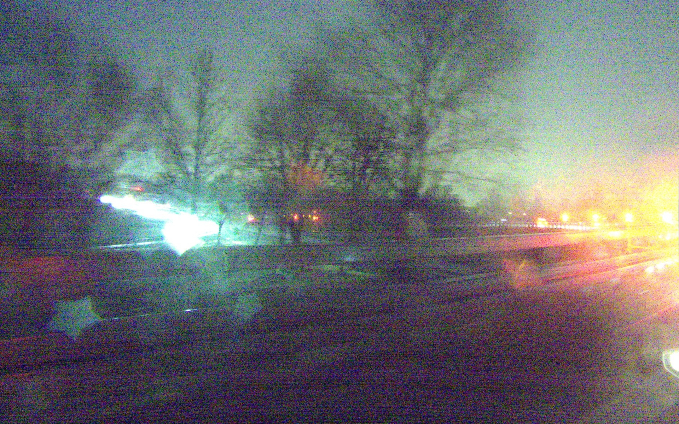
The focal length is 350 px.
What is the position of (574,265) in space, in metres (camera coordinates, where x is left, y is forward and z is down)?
(-3.41, 5.12, 0.72)

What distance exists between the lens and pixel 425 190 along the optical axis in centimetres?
1145

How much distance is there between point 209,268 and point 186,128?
9274mm

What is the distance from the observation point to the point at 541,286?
460 cm

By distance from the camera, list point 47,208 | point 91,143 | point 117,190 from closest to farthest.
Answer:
point 91,143 → point 117,190 → point 47,208

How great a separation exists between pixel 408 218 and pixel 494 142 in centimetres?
547

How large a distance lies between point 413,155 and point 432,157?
70 cm

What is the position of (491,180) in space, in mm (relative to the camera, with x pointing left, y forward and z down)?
(-5992, 14011, -1335)

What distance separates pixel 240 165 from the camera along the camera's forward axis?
795 inches

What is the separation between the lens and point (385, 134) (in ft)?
37.0

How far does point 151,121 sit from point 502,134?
14481 mm

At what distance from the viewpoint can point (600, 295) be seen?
5.77m

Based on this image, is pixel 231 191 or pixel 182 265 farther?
pixel 182 265

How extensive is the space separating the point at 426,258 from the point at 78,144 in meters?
14.4

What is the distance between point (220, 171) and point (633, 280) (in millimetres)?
22487

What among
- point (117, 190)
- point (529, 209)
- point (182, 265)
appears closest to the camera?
point (117, 190)

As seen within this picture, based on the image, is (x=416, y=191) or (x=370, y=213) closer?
(x=416, y=191)

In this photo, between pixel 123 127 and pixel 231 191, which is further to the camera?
pixel 231 191

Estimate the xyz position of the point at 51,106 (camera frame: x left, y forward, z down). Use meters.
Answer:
(10.27, 12.28, -3.68)

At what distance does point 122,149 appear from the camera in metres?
14.9

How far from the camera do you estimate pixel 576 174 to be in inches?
228

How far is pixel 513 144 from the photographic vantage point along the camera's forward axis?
13.8m

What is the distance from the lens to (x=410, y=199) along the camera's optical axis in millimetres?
12837
